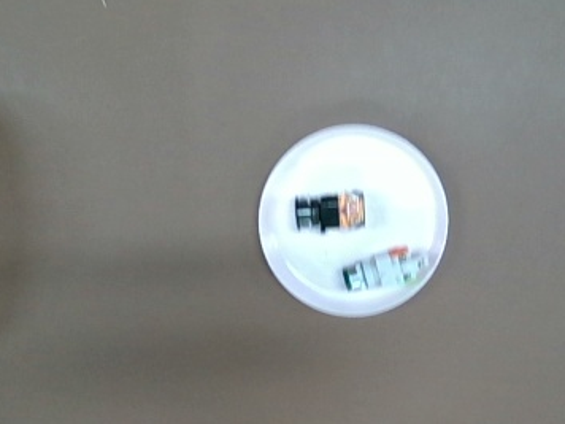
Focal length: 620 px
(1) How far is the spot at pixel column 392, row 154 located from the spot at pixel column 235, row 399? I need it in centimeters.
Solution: 30.3 centimeters.
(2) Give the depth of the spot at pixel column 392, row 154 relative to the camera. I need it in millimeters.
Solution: 600 millimeters.
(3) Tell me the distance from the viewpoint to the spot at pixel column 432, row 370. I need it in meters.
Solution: 0.620 meters.
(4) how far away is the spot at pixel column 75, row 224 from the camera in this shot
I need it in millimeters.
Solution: 644 millimeters.
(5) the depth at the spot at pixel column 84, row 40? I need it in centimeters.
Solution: 62.5 centimeters.
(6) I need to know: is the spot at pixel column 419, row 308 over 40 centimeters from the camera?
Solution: Yep.
